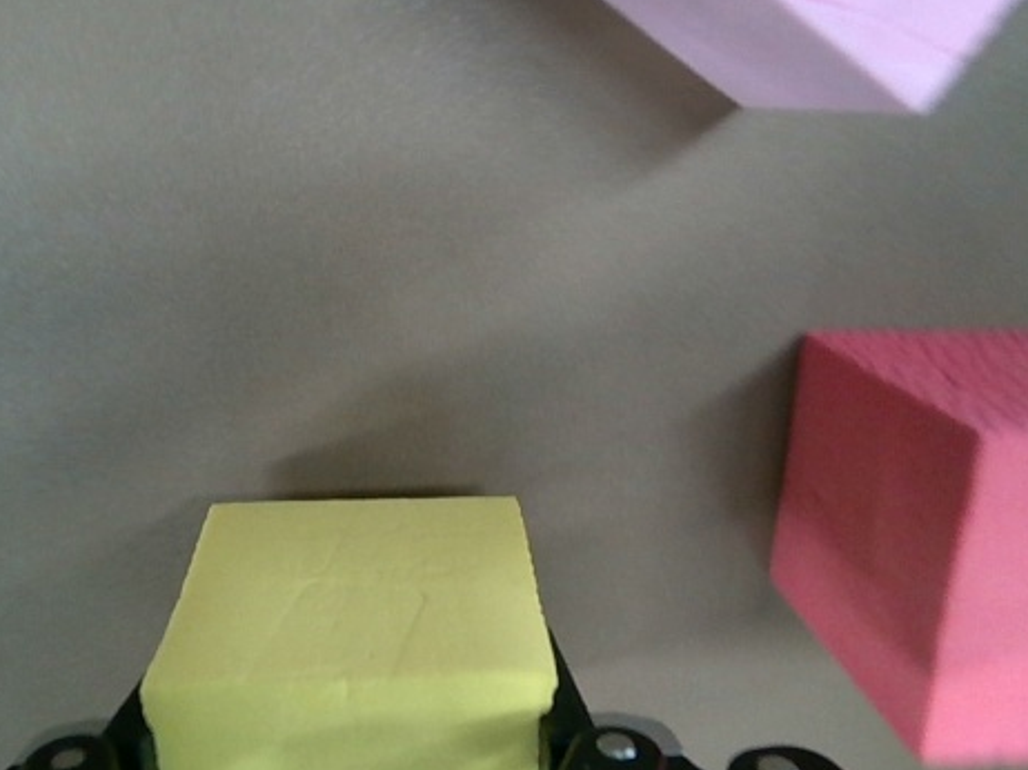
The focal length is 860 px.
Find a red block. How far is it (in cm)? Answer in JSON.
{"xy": [951, 535], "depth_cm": 13.9}
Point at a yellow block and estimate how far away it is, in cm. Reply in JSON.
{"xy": [352, 679], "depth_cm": 12.0}
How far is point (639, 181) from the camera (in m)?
0.18
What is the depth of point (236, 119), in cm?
16.9
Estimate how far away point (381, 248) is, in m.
0.18
